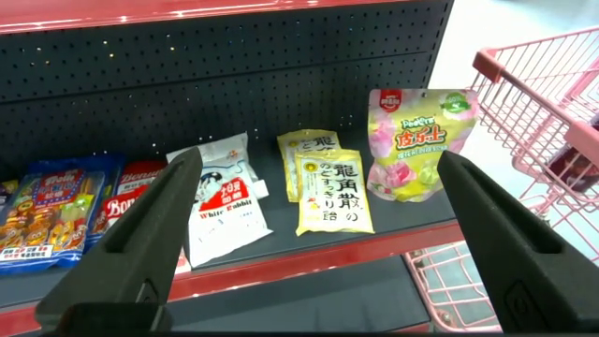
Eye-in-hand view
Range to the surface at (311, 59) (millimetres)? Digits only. 580
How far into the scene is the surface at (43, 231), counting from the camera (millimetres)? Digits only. 496
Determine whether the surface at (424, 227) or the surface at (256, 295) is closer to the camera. surface at (424, 227)
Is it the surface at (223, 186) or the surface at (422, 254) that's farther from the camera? surface at (422, 254)
